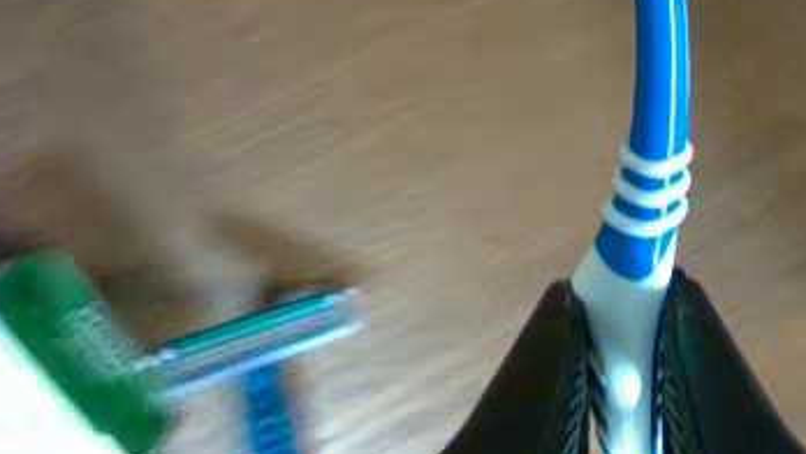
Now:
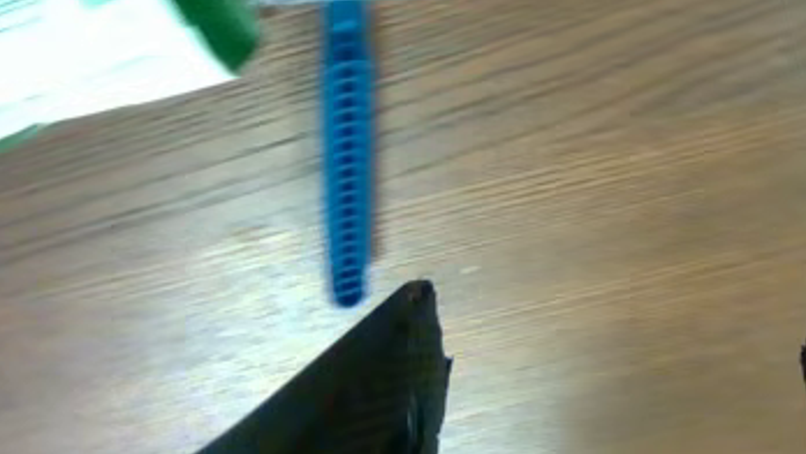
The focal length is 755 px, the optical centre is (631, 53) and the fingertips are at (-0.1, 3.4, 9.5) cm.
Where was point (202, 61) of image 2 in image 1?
out of view
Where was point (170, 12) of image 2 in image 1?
[81, 425]
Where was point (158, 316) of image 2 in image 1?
out of view
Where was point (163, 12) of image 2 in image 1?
[74, 426]
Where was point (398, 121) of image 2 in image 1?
out of view
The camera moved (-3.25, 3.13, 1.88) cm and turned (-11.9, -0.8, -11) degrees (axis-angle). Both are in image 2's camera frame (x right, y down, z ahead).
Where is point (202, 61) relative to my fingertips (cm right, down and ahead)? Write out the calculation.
In image 1: out of view, so can't triangulate
Estimated depth: about 16.5 cm
Right of the camera = (x - centre x) * depth / focal length = (202 - 631) * 16.5 / 755 = -9.4 cm
Down from the camera = (y - centre y) * depth / focal length = (61 - 53) * 16.5 / 755 = 0.2 cm
Offset = (right, down, depth) - fingertips = (-9.4, 0.2, 16.5) - (-0.1, 3.4, 9.5) = (-9.3, -3.2, 7.0) cm
Would the fingertips close on that exact spot? no
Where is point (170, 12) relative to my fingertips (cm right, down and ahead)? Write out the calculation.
In image 1: (81, 425)
Lens distortion: small
With the camera's turn undone = (81, 425) rotated by (11.9, 0.8, 11) degrees = (88, 145)
Parallax in y = 145 - 12 = 133 px
Pixels from centre = 145 - 53 = 92 px
Depth = (focal length * move down - pixels from centre * move ahead) / parallax = (755 * 3.13 - 92 * 1.88) / 133 = (2363.15 - 172.96) / 133 = 2190.19 / 133 = 16.5 cm
Right of the camera = (x - centre x) * depth / focal length = (170 - 631) * 16.5 / 755 = -10.1 cm
Down from the camera = (y - centre y) * depth / focal length = (12 - 53) * 16.5 / 755 = -0.9 cm
Offset = (right, down, depth) - fingertips = (-10.1, -0.9, 16.5) - (-0.1, 3.4, 9.5) = (-10.0, -4.3, 7.0) cm
Would the fingertips close on that exact spot? no
